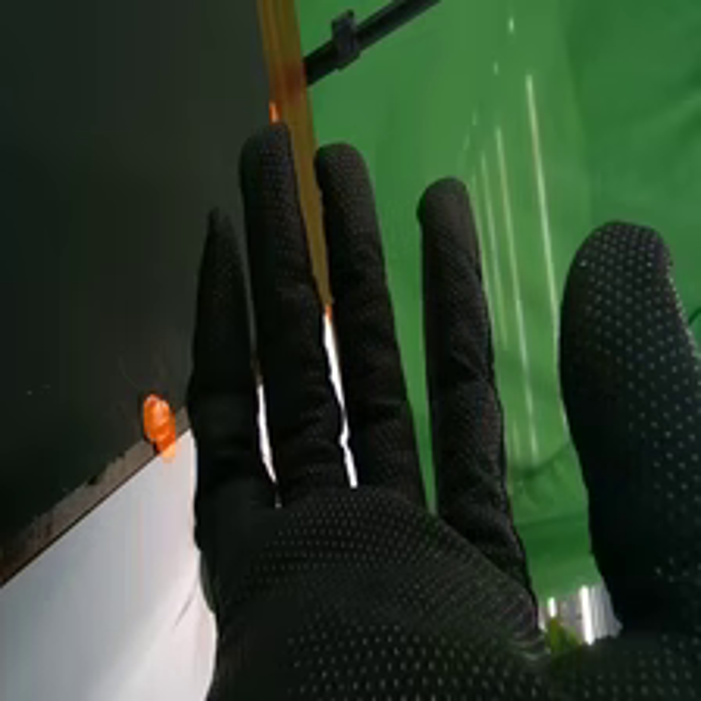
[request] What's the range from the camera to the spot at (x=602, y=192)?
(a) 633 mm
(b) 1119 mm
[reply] (b) 1119 mm
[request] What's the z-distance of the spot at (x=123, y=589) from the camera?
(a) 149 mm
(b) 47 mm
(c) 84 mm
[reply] (a) 149 mm
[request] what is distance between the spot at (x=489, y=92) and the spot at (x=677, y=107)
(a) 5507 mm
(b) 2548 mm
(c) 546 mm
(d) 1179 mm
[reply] (c) 546 mm
